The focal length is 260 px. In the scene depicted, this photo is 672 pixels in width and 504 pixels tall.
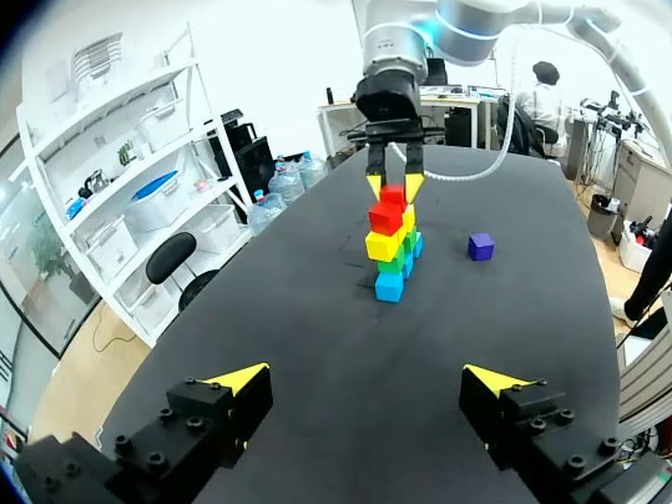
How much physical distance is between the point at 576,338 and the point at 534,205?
341 millimetres

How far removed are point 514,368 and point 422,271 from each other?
0.198 meters

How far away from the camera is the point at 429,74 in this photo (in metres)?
2.361

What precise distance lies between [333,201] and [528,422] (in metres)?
0.597

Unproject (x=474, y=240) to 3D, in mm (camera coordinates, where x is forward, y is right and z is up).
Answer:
(360, 209, 21)

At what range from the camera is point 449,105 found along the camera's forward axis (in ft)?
6.642

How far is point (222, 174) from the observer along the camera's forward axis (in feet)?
6.244

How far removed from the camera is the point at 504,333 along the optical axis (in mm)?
261

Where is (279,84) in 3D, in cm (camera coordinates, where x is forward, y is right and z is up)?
(227.5, -62.0, 173.3)

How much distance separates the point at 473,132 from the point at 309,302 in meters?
2.513

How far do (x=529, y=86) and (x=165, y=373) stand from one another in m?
2.464

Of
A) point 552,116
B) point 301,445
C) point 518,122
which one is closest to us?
point 301,445

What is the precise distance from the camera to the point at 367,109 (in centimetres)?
29.7

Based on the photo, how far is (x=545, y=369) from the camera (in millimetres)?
205

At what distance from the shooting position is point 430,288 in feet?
1.141

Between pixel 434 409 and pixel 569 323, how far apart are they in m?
0.219

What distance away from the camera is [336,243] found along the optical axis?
1.575 ft

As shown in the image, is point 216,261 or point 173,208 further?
point 216,261

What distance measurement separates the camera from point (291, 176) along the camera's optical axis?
1.919 m

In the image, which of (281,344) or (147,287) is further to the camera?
(147,287)

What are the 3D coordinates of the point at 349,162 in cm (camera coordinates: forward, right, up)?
(81.6, 4.0, 28.9)

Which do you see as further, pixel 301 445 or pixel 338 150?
pixel 338 150

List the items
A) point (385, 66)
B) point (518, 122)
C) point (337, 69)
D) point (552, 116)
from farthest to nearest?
point (337, 69), point (552, 116), point (518, 122), point (385, 66)
